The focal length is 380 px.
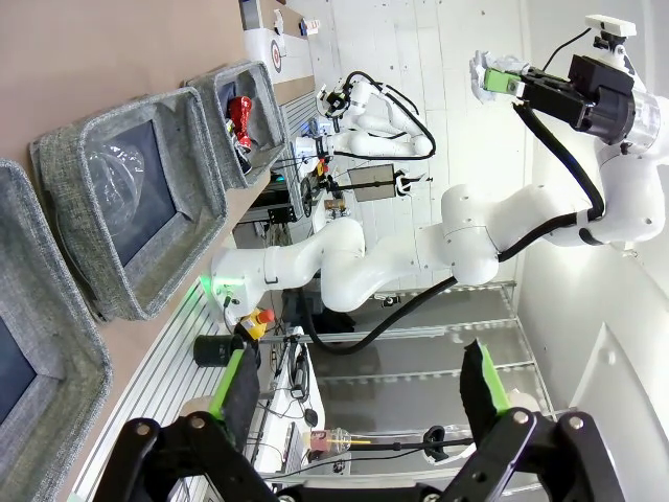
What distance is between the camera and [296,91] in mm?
2172

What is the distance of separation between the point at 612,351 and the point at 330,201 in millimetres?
2343

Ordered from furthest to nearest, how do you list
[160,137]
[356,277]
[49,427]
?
1. [356,277]
2. [160,137]
3. [49,427]

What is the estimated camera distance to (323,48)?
3.26 meters

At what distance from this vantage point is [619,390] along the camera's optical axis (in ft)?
6.82

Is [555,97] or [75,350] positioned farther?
[555,97]

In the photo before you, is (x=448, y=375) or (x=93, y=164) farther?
(x=448, y=375)

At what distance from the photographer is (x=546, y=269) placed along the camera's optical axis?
133.85 inches

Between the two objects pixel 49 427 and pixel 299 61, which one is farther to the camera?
pixel 299 61

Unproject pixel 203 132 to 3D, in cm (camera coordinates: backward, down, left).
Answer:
(-53.1, -18.8, 20.6)

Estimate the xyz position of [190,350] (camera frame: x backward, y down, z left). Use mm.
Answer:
(-832, 224, 350)

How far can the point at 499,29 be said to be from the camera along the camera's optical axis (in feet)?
9.64

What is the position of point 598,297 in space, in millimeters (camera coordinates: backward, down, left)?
(-2450, 321, -2012)

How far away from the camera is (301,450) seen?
3.895ft

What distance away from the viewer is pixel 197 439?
0.306 ft

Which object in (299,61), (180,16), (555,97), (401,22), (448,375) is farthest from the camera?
(448,375)

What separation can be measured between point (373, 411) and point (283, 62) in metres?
2.91

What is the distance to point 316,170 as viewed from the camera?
241.8 cm

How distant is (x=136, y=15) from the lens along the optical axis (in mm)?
432

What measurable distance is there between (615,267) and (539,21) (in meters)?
2.31

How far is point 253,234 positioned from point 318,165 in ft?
3.23

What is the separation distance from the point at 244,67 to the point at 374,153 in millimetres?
1266

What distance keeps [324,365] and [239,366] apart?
380.9 centimetres
